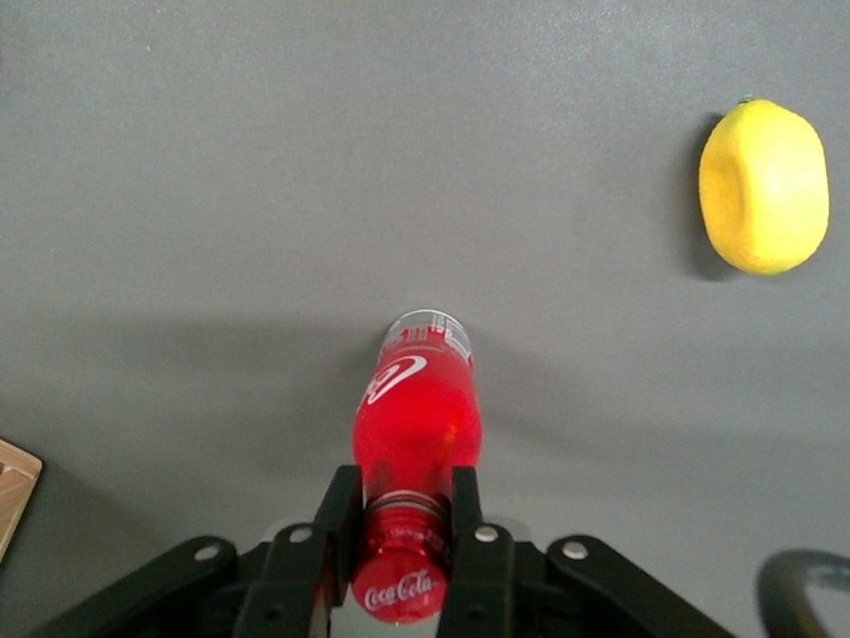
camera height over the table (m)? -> 0.291 meters.
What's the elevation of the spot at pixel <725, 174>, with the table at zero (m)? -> 0.029 meters.
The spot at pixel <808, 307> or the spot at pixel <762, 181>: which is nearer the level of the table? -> The spot at pixel <808, 307>.
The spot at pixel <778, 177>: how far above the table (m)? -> 0.048 meters.
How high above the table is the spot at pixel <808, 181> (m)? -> 0.049 meters.
